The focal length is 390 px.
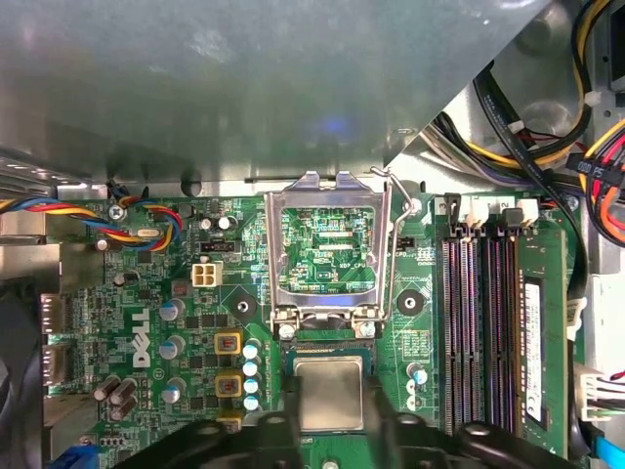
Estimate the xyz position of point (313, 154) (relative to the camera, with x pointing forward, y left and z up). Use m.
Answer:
(0.134, 0.000, 0.029)

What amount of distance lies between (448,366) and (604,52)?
16.7 centimetres

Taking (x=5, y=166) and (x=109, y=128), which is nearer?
(x=109, y=128)

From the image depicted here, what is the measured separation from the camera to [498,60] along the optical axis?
188mm

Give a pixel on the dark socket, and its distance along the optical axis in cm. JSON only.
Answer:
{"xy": [345, 346], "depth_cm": 17.2}

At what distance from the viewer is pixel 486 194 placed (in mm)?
179

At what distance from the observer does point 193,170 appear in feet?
0.504

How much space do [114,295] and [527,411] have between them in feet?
0.608

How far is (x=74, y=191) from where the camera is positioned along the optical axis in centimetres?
18.1

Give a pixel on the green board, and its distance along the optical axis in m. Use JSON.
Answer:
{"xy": [156, 283], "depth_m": 0.175}

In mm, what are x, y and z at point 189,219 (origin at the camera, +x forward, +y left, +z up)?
(174, 55, 9)

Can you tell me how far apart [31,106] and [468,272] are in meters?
0.164

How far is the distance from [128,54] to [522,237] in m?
0.158

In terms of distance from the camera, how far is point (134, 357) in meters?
0.174

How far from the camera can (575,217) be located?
174 mm

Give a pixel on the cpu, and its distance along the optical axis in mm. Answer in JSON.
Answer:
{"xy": [330, 394], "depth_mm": 165}

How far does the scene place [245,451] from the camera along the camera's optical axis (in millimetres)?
94

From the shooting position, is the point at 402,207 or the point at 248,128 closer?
the point at 248,128

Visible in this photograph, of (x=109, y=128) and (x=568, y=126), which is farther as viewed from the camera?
(x=568, y=126)

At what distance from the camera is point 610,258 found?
0.182 m
